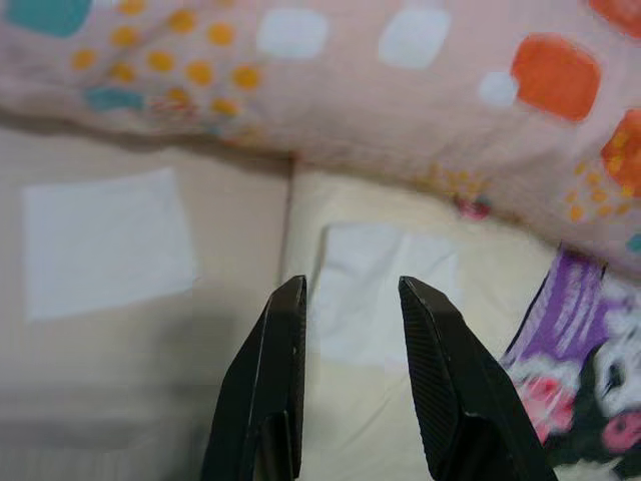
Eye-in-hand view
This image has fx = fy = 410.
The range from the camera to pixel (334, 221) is thirty-one centimetres.
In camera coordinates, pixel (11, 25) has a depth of twenty-six centimetres.
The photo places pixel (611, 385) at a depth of thirty-four centimetres.
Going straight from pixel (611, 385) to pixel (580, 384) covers three centimetres.
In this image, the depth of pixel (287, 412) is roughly seven centimetres.
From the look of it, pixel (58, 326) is twenty-eight centimetres from the camera.
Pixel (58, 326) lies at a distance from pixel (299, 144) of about twenty-two centimetres.
